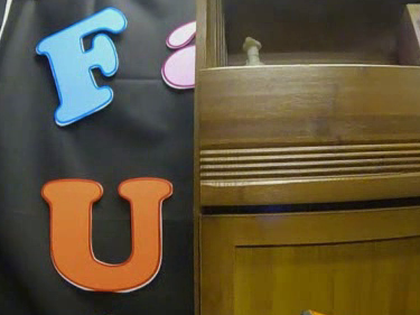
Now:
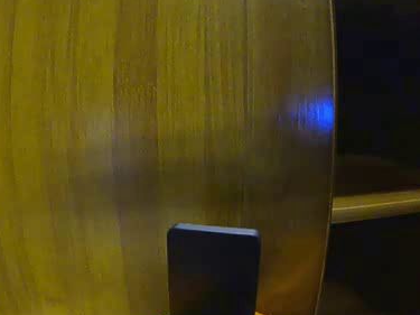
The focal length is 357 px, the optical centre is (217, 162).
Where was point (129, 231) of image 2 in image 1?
out of view
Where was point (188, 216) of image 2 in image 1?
out of view
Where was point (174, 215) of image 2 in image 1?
out of view
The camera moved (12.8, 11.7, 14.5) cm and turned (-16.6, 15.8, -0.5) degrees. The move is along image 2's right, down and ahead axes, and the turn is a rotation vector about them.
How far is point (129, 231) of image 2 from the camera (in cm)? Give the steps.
Same point in image 1: out of view, so can't triangulate
Estimated depth ≈ 16.3 cm
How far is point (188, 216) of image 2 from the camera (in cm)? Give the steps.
Same point in image 1: out of view, so can't triangulate
Estimated depth ≈ 15.7 cm
